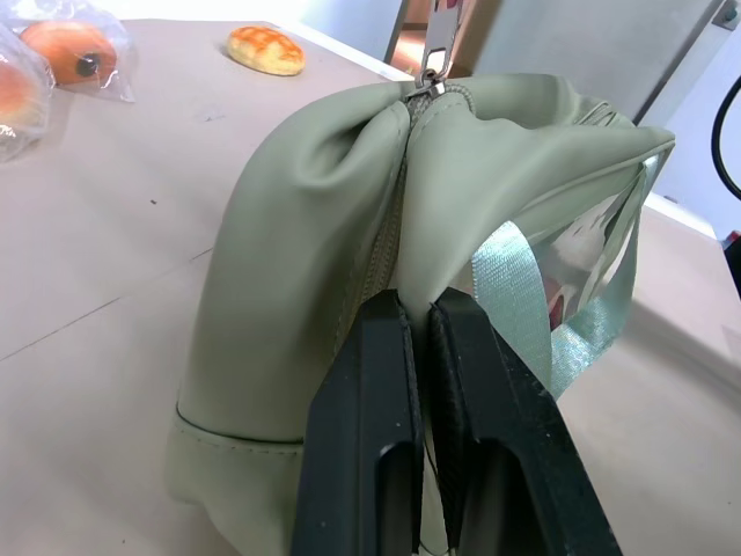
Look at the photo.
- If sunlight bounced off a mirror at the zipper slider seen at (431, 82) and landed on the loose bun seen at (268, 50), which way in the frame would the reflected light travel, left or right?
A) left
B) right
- A
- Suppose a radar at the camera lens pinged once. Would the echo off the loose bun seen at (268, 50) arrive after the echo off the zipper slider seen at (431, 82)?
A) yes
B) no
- A
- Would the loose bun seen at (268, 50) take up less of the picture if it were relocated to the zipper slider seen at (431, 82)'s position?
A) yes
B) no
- B
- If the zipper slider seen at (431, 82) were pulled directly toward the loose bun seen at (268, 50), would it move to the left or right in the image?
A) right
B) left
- B
